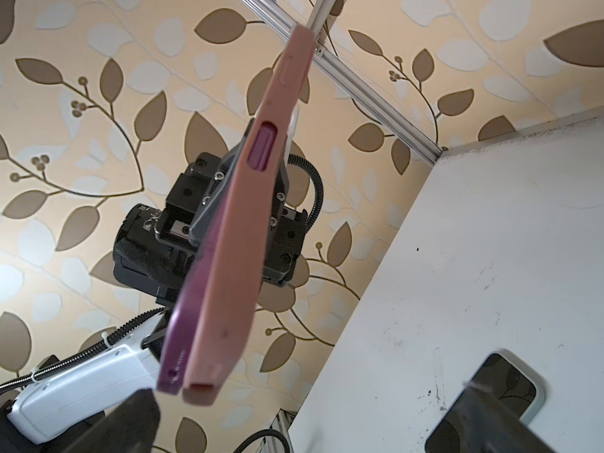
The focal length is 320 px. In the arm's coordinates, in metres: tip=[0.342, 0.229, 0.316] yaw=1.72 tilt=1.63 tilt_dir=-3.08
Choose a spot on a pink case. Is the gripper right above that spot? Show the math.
Pink case: pixel (237, 244)
Spot straight below the gripper: below the image
Gap right in the image ≈ 0.029 m
Gap up in the image ≈ 0.001 m
Image right, in the arm's axes = (cos(yaw), sin(yaw)) = (cos(1.72), sin(1.72)) = (-0.149, 0.989)
Image up, in the arm's axes = (-sin(yaw), cos(yaw)) = (-0.989, -0.149)
Move = gap right * image right + gap up * image up = 0.029 * (-0.149, 0.989) + 0.001 * (-0.989, -0.149) = (-0.005, 0.029) m
Goal = tip + move = (0.342, 0.229) + (-0.005, 0.029) = (0.337, 0.258) m
Distance to move = sqrt((-0.005)^2 + 0.029^2) = 0.029 m
Lined up (within 0.02 m)? 0.029 >= 0.02, so no
